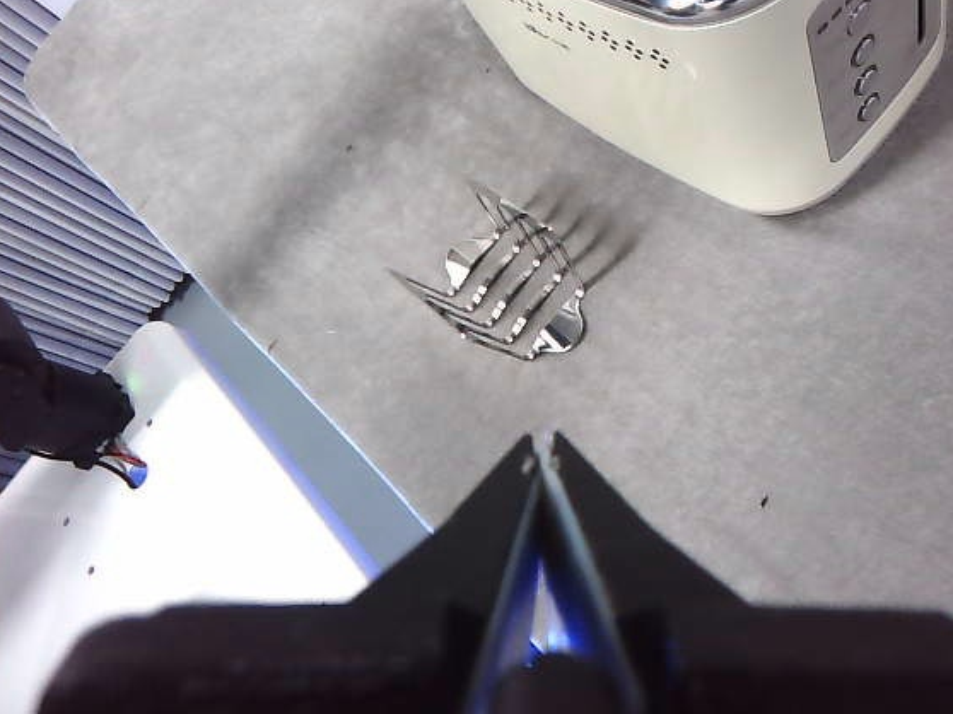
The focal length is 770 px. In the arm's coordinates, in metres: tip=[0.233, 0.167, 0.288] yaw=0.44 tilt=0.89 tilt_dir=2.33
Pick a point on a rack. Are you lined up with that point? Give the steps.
Rack: at (513, 282)
Going straight down, the gripper lands at: (755, 620)
Offset right in the picture ≈ -0.126 m
Offset up in the picture ≈ 0.197 m
Picture right, in the arm's axes = (cos(yaw), sin(yaw)) = (cos(0.44), sin(0.44)) = (0.905, 0.426)
Picture up, in the arm's axes = (-sin(yaw), cos(yaw)) = (-0.426, 0.905)
Move = offset right × picture right + offset up × picture up = -0.126 × (0.905, 0.426) + 0.197 × (-0.426, 0.905) = (-0.198, 0.125) m
Goal = tip + move = (0.233, 0.167) + (-0.198, 0.125) = (0.035, 0.292) m
Length of the move = √((-0.198)² + 0.125²) = 0.234 m
Lined up (within 0.02 m)? 0.234 ≥ 0.02, so no
